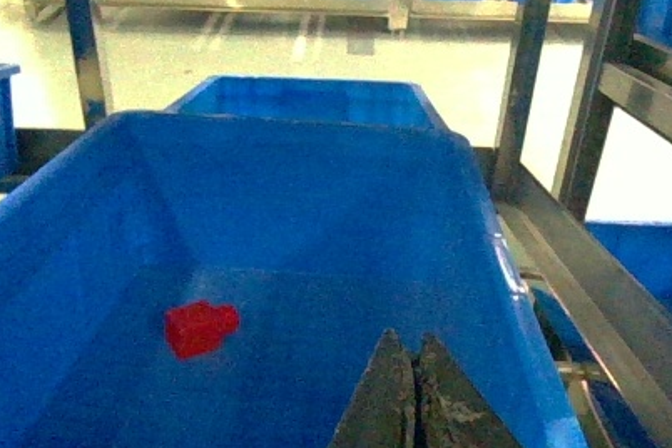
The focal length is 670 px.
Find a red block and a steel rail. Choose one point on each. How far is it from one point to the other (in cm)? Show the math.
Red block: at (201, 326), depth ~ 56.1 cm
Steel rail: at (667, 121), depth ~ 81.9 cm
Offset across the image ~ 55.7 cm
Depth offset = 81.9 - 56.1 = 25.8 cm
Total distance = sqrt(offset across the image**2 + depth offset**2) = sqrt(55.7**2 + 25.8**2) = 61.4 cm
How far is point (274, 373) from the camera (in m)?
0.555
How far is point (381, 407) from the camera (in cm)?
8.1
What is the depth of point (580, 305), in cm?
74.9
